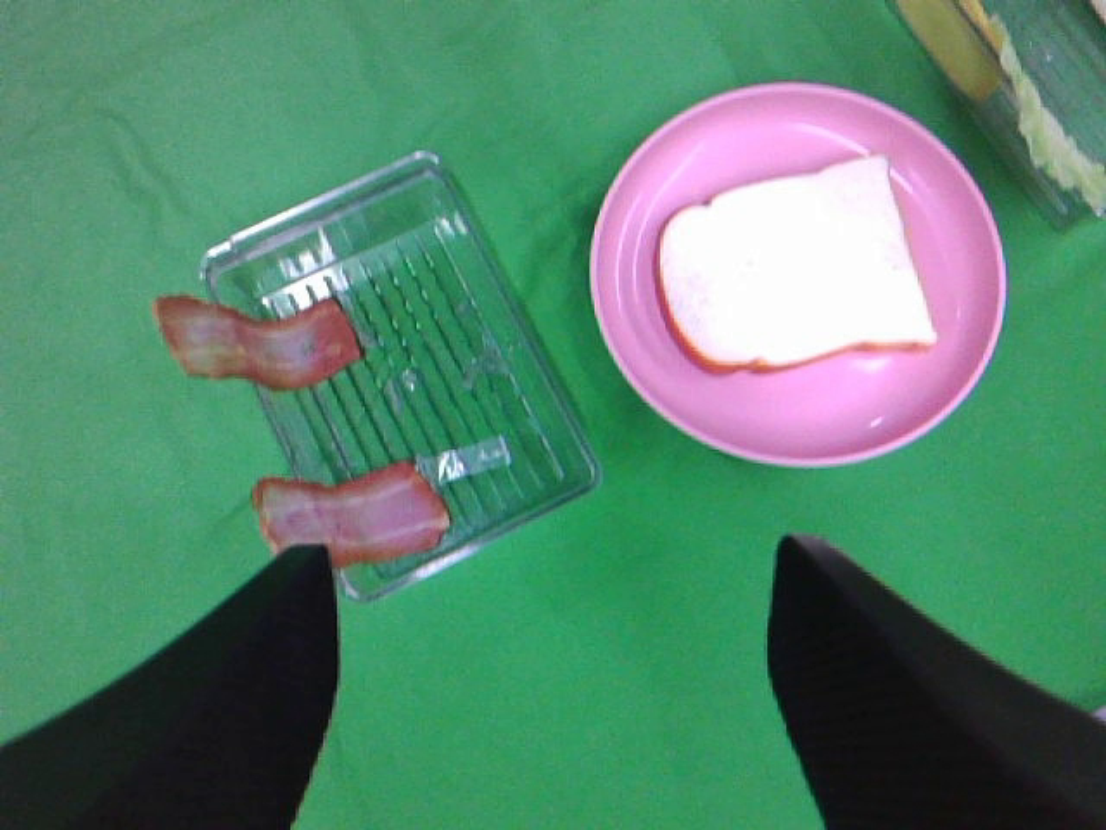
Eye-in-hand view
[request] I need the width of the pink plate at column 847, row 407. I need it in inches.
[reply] Around 8.2 in
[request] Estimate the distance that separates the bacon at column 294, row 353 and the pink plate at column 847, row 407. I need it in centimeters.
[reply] Around 29.6 cm
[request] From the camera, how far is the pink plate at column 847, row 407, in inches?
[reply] Around 17.7 in
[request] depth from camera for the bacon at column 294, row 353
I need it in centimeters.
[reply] Around 46.2 cm
